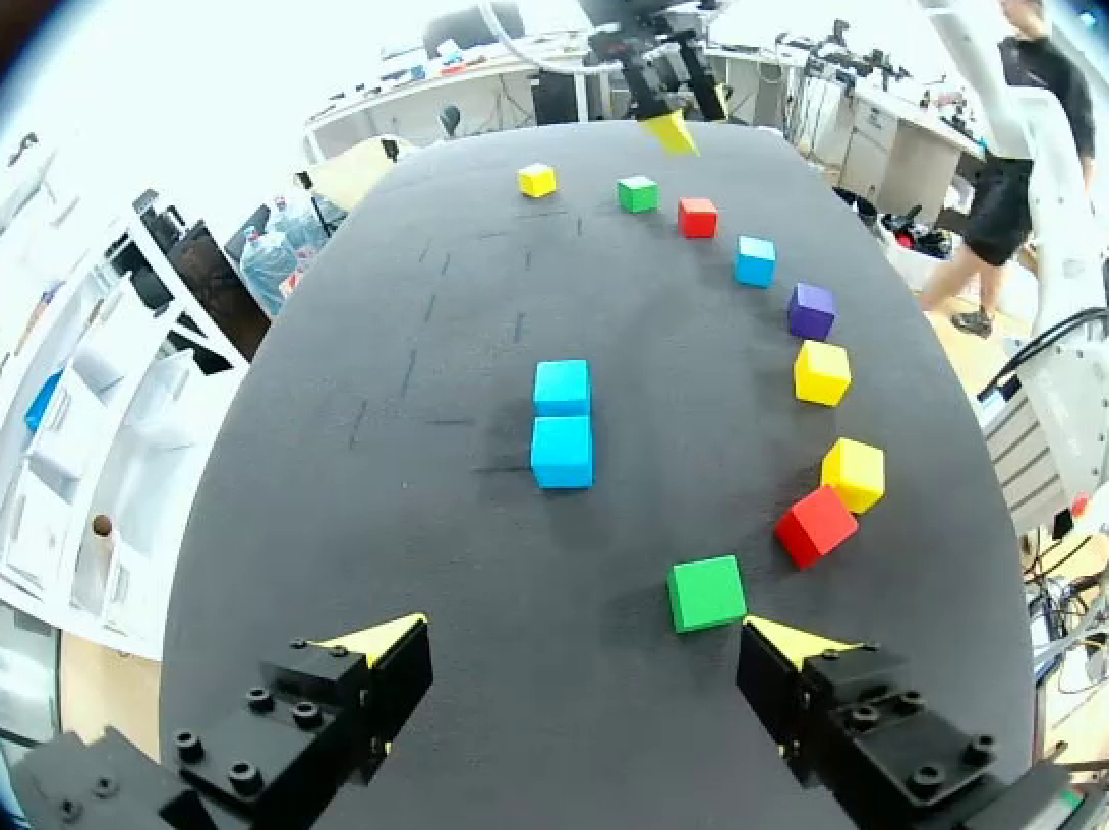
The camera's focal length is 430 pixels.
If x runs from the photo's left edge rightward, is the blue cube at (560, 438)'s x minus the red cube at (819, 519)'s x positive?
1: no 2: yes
1: no
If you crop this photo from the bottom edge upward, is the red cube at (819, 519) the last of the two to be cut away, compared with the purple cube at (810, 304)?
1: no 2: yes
1: no
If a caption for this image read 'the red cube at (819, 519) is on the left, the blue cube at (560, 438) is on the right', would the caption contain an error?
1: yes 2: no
1: yes
